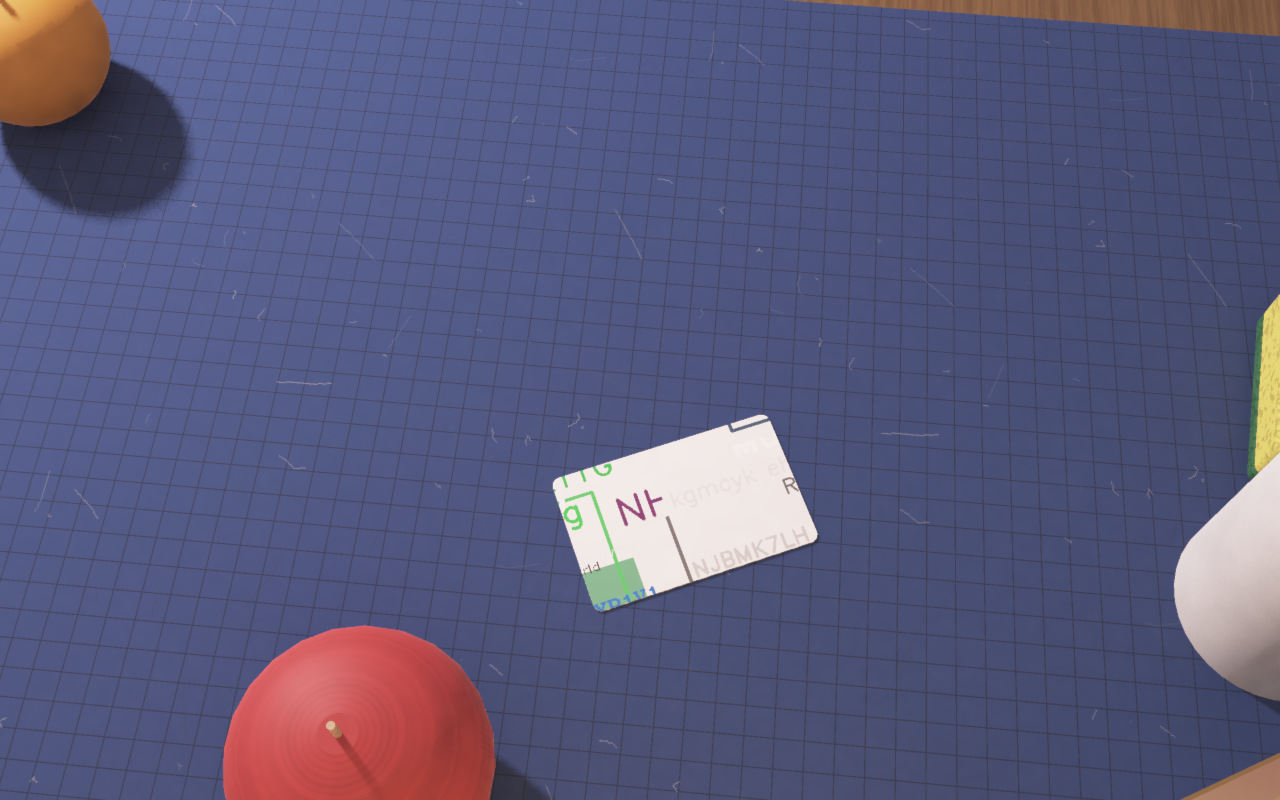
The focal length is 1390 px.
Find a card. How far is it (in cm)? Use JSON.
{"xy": [683, 512], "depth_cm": 51.1}
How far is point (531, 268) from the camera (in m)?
0.558
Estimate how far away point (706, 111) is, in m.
0.592
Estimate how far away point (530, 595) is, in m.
0.498
